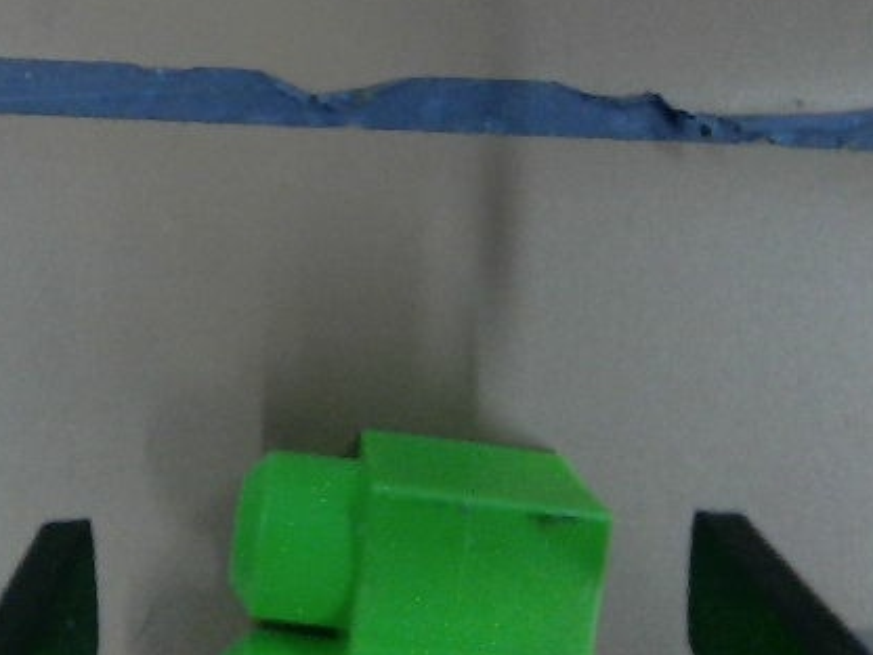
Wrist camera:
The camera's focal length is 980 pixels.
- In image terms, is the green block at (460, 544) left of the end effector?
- No.
